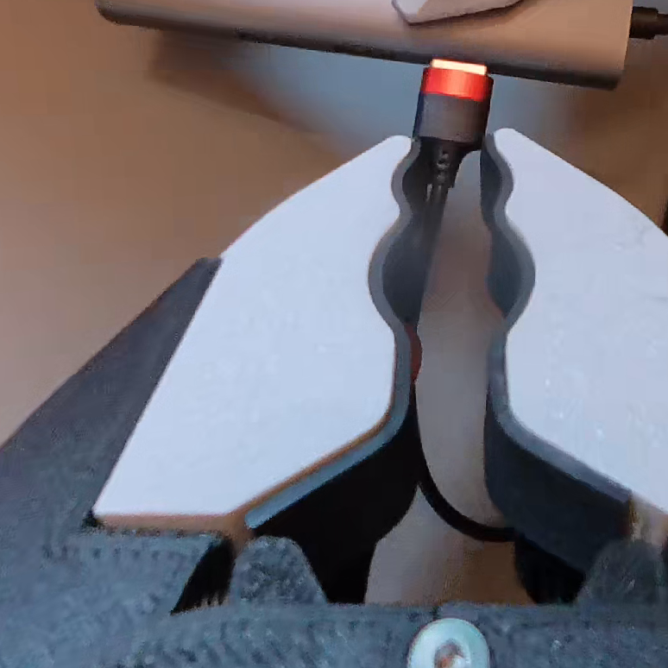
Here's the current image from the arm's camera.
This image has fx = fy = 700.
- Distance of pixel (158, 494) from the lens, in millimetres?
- Pixel (158, 494) sits about 73 millimetres away.
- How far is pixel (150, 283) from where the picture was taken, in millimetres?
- Pixel (150, 283) sits about 167 millimetres away.
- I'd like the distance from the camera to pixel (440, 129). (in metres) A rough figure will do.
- About 0.13 metres from the camera.
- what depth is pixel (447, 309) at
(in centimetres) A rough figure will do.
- About 19 centimetres.
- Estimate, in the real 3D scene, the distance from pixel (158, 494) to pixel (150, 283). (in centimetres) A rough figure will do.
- Roughly 10 centimetres in a straight line.
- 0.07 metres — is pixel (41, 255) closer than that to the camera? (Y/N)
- N
